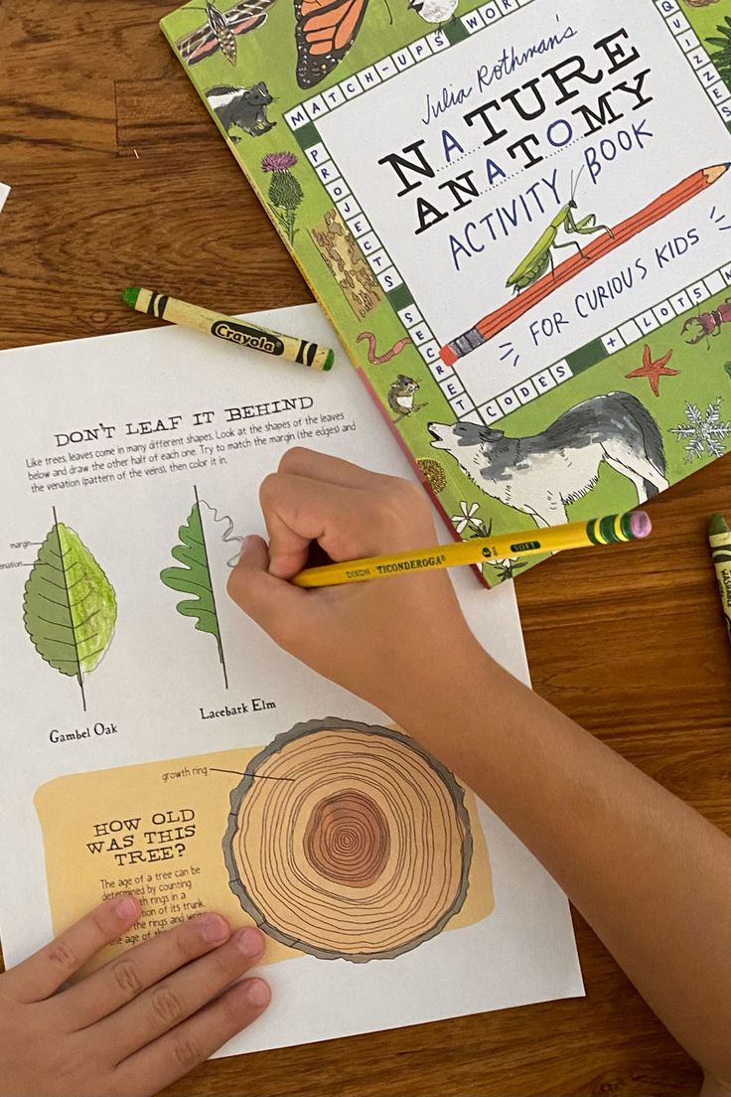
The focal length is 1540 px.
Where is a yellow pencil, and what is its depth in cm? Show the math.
Pixel: (483, 549)
Edge pixels: (295, 579), (650, 524)
Size in the image = √((650 - 295)² + (579 - 524)²) = 359 px
Real size ≈ 12.6 cm
Depth = focal length × real size / size in the image = 1540 × 12.6 / 359 = 54.1 cm
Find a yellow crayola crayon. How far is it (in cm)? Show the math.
Pixel: (229, 329)
Edge pixels: (122, 294), (332, 362)
Size in the image = √((332 - 122)² + (362 - 294)²) = 221 px
Real size ≈ 9.3 cm
Depth = focal length × real size / size in the image = 1540 × 9.3 / 221 = 64.8 cm
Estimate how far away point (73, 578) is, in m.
0.65
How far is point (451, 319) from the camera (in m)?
0.66
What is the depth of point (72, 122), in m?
0.66
